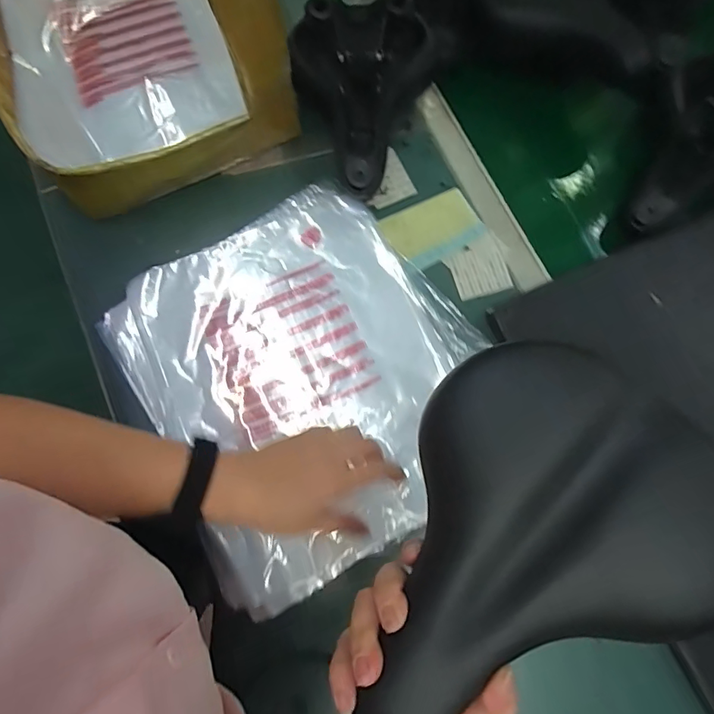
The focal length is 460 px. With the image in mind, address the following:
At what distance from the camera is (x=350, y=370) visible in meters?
0.53

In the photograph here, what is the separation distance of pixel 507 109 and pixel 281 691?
0.77 metres

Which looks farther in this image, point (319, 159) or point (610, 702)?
point (319, 159)

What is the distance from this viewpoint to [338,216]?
572 millimetres

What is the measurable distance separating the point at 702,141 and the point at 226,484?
0.61m

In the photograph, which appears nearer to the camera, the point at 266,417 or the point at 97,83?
the point at 266,417

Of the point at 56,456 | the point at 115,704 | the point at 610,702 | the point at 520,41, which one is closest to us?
the point at 115,704

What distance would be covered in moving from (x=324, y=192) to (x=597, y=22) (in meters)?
0.39

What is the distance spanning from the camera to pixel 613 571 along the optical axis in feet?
0.79

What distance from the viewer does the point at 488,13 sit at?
1.823ft

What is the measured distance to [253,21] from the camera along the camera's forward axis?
16.44 inches

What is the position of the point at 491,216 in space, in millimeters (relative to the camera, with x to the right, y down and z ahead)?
(167, -175, 569)

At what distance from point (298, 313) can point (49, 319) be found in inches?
62.49

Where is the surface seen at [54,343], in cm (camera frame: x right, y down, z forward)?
(-115.1, -5.1, 174.0)

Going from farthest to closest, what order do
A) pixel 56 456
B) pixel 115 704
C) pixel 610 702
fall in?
1. pixel 610 702
2. pixel 56 456
3. pixel 115 704

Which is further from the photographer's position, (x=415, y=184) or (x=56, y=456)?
(x=415, y=184)

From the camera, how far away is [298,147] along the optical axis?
597 millimetres

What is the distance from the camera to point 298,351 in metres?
0.53

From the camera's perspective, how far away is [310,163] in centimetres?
60.4

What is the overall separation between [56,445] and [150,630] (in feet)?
0.47

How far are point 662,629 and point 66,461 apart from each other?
0.38 m

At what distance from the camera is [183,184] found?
57.6 cm

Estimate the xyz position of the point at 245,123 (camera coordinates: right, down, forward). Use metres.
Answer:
(-0.126, -0.263, 0.515)
